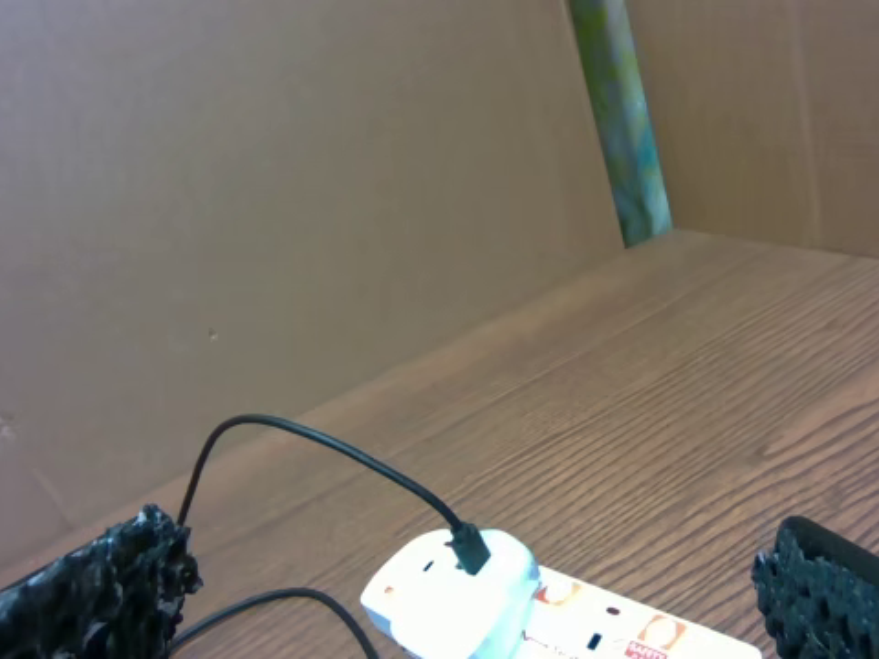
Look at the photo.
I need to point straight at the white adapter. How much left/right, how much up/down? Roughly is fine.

13 millimetres left, 154 millimetres down

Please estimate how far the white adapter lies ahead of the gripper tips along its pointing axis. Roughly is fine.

114 millimetres

